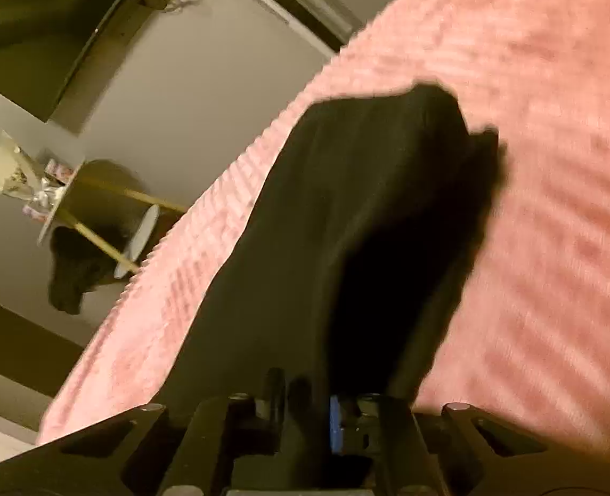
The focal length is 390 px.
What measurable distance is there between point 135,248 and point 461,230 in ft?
5.97

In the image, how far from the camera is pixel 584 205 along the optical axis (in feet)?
0.38

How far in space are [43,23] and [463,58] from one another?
6.034 feet

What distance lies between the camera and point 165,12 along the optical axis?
1478 mm

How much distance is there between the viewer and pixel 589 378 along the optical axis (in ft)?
0.29

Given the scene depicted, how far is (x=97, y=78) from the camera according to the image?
5.220ft

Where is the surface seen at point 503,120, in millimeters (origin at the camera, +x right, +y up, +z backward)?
(92, 61, -164)

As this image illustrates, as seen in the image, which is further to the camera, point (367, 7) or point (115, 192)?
point (115, 192)

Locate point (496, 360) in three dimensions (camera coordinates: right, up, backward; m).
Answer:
(0.063, -0.035, -0.117)

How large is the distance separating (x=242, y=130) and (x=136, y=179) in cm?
60.9

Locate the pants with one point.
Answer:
(347, 223)

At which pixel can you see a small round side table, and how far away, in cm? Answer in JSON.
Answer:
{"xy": [103, 212], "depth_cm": 192.1}

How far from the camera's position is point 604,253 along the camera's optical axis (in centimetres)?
10.2

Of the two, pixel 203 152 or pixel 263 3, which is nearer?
pixel 263 3

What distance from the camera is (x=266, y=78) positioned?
5.780 feet

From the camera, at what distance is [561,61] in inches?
5.94

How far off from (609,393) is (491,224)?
0.08 meters

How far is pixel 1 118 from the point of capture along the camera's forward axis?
1.55m

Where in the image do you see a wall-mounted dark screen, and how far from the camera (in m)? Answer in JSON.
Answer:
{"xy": [46, 22], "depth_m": 1.268}

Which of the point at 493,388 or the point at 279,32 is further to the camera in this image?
the point at 279,32

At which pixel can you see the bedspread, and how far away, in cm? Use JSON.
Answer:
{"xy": [587, 191], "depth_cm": 11.6}
